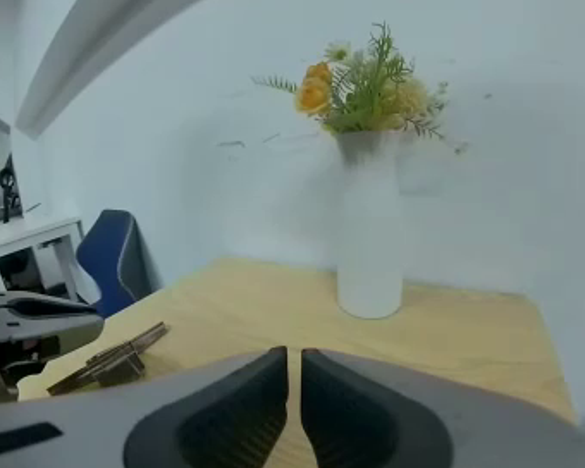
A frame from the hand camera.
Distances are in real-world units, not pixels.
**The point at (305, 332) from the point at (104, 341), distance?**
Approx. 30.1 centimeters.

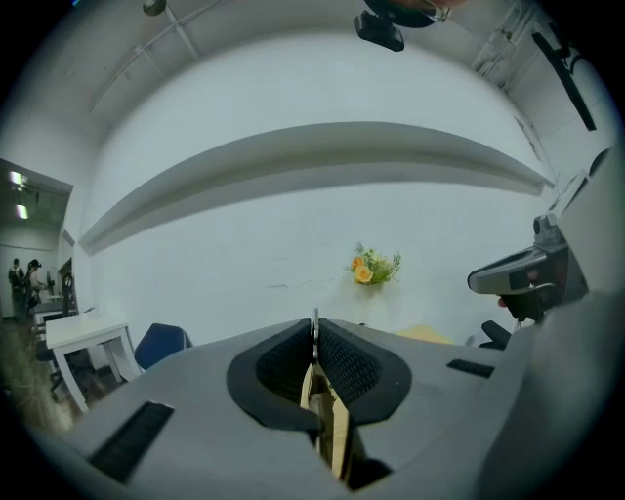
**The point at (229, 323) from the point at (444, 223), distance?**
Approx. 101.3 centimeters.

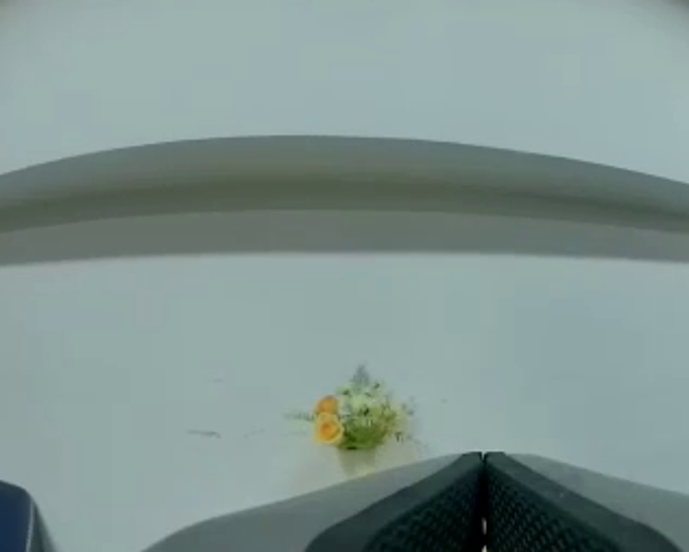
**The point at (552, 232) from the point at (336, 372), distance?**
Approx. 57.8 centimeters.

